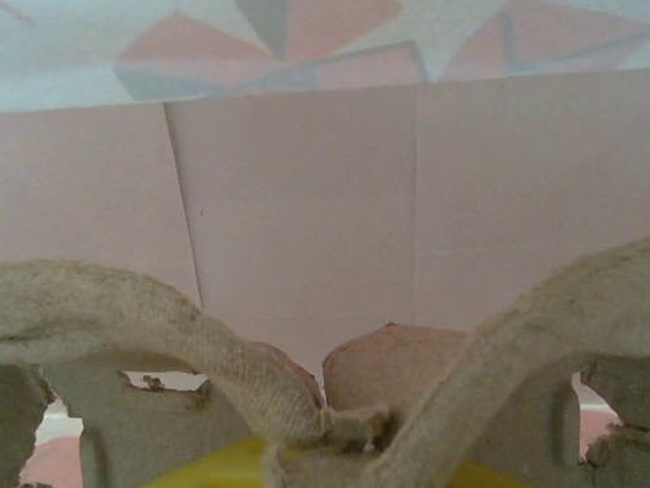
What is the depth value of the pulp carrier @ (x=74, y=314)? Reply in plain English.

Relative to the camera, the pulp carrier @ (x=74, y=314) sits at a depth of 6.0 cm.

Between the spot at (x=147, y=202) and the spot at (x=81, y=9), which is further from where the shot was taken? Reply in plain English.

Checking the spot at (x=81, y=9) against the spot at (x=147, y=202), the farther from the camera turns out to be the spot at (x=147, y=202).

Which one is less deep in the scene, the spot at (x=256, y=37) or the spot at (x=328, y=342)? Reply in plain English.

When the spot at (x=256, y=37) and the spot at (x=328, y=342) are compared by distance to the camera, the closer is the spot at (x=256, y=37).

